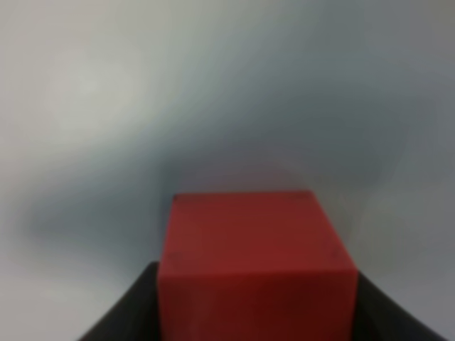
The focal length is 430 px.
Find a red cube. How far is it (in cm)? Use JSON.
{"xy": [256, 263], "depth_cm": 10.5}
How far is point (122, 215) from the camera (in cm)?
13.7
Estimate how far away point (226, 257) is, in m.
0.11
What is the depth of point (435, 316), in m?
0.09
